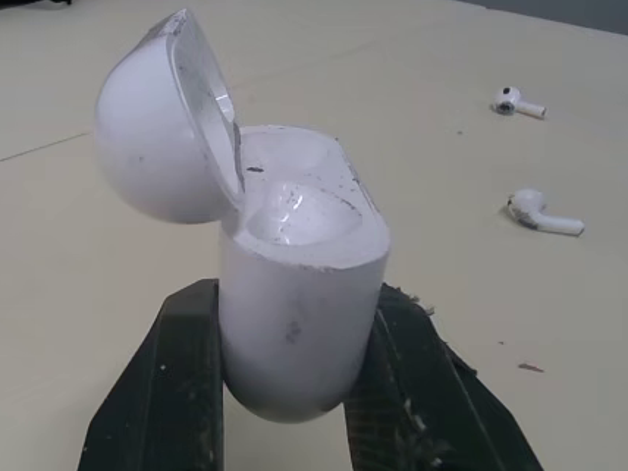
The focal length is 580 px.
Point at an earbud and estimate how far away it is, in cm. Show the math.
Location: (524, 206)
Opposite edges: (511, 195), (568, 234)
Span in pixels = sqrt((568 - 511)**2 + (234 - 195)**2) = 69 px
Physical span ~ 2.4 cm
Distance from the camera = focal length * physical span / span in pixels = 580 * 2.4 / 69 = 20.2 cm
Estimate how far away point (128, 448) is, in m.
0.061
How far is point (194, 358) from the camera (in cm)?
6.9
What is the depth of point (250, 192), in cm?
7.2
